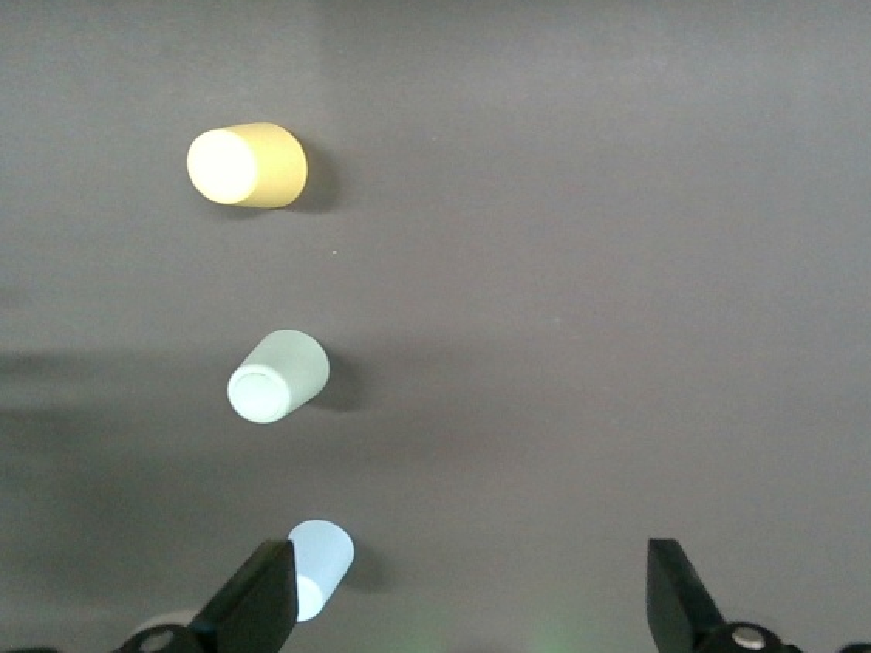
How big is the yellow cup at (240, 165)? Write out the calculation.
Actual span ≈ 10.3 cm
Endpoints: (187, 165), (307, 165)
Span in pixels = 307 − 187 = 120 px
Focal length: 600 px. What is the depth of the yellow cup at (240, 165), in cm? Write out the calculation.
Depth = focal length × actual span / span in pixels = 600 × 10.3 / 120 = 51.5 cm
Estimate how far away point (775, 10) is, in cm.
49.9
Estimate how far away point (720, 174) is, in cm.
54.1
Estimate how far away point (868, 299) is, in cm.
57.3
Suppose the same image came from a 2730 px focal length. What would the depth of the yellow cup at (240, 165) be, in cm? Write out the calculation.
Depth = focal length × actual span / span in pixels = 2730 × 10.3 / 120 = 234.3 cm
